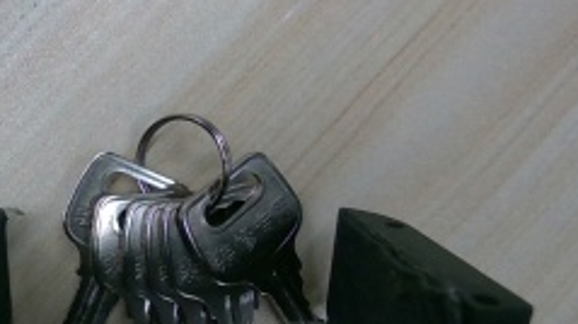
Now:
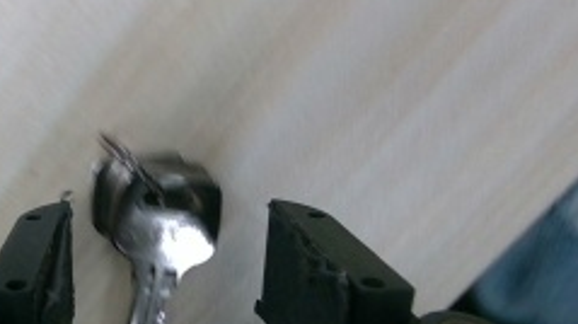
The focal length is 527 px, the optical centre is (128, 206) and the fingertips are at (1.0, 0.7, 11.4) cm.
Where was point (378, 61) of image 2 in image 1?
[494, 97]
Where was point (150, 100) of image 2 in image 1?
[250, 113]
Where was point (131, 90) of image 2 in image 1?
[231, 100]
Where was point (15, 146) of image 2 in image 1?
[96, 146]
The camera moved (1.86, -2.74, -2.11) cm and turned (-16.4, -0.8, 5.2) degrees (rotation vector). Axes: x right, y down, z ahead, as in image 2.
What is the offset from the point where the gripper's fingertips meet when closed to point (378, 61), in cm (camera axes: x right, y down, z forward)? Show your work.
In image 1: (494, 97)
Lens distortion: small
Without the rotation = (494, 97) rotated by (16.4, 0.8, -5.2) degrees = (530, -117)
Shift in y = -117 - 61 = -178 px
Pixels from centre = -117 - 206 = -323 px
Depth = (focal length * move down - pixels from centre * move ahead) / shift = (527 * (-2.74) - (-323) * (-2.11)) / (-178) = (-1443.98 - 681.53) / (-178) = -2125.51 / (-178) = 11.9 cm
Right of the camera = (x - centre x) * depth / focal length = (378 - 128) * 11.9 / 527 = 5.6 cm
Down from the camera = (y - centre y) * depth / focal length = (61 - 206) * 11.9 / 527 = -3.3 cm
From the fingertips = (right, down, depth) - fingertips = (5.6, -3.3, 11.9) - (1.0, 0.7, 11.4) = (4.6, -4.0, 0.5) cm
Between the fingers? no
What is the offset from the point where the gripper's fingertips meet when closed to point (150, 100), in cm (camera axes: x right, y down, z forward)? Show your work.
In image 1: (250, 113)
Lens distortion: small
Without the rotation = (250, 113) rotated by (16.4, 0.8, -5.2) degrees = (254, -69)
Shift in y = -69 - 100 = -169 px
Pixels from centre = -69 - 206 = -275 px
Depth = (focal length * move down - pixels from centre * move ahead) / shift = (527 * (-2.74) - (-275) * (-2.11)) / (-169) = (-1443.98 - 580.25) / (-169) = -2024.23 / (-169) = 12.0 cm
Right of the camera = (x - centre x) * depth / focal length = (150 - 128) * 12.0 / 527 = 0.5 cm
Down from the camera = (y - centre y) * depth / focal length = (100 - 206) * 12.0 / 527 = -2.4 cm
From the fingertips = (right, down, depth) - fingertips = (0.5, -2.4, 12.0) - (1.0, 0.7, 11.4) = (-0.5, -3.1, 0.6) cm
Between the fingers? no
